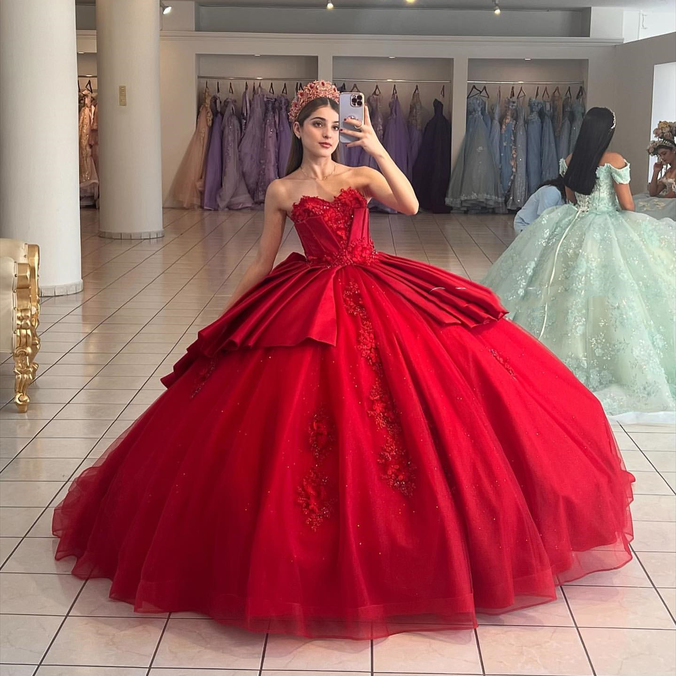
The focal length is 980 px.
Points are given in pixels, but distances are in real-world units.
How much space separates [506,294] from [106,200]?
5.80m

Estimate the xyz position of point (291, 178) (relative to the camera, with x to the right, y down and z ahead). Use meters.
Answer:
(-0.14, -0.49, 3.00)

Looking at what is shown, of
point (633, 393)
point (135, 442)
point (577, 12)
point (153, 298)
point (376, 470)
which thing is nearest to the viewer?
point (376, 470)

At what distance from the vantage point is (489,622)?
2.58 m

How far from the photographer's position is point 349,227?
115 inches

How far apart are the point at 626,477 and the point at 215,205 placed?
1057 cm

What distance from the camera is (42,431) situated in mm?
4188

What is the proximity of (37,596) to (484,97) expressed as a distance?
11663 millimetres

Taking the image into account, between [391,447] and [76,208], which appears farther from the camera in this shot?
[76,208]

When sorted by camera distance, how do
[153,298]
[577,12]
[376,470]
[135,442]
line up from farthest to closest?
1. [577,12]
2. [153,298]
3. [135,442]
4. [376,470]

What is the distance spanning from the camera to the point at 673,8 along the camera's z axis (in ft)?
41.7

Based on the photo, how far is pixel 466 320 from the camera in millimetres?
2793

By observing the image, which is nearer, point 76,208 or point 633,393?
point 633,393

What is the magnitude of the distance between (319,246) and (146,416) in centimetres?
74

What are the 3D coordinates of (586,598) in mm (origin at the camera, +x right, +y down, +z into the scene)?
(693, 726, 2736)

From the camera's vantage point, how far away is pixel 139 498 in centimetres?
270

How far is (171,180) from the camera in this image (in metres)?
13.3

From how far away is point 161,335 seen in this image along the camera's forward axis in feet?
19.6

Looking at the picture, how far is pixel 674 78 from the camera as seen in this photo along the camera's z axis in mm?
11359

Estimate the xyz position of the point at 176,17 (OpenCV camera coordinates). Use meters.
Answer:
(-2.13, -4.23, 12.95)

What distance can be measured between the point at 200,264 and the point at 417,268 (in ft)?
19.2

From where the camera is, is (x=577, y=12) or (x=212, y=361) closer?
(x=212, y=361)

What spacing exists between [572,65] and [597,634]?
12090mm
